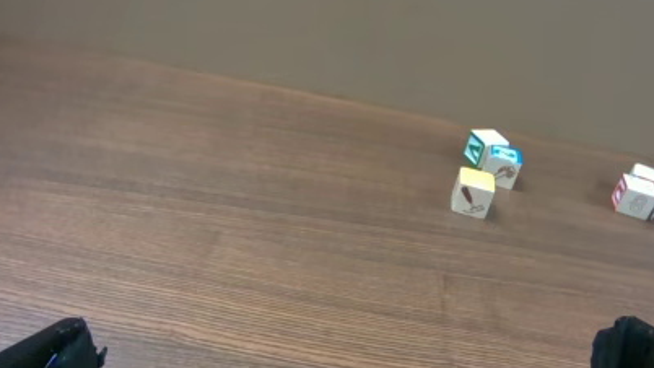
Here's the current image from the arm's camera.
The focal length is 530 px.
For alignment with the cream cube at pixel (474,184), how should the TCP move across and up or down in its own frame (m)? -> 0.103 metres right, 0.147 metres down.
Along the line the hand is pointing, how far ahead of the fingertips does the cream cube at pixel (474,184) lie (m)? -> 0.327 metres.
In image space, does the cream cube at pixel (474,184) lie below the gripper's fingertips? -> No.
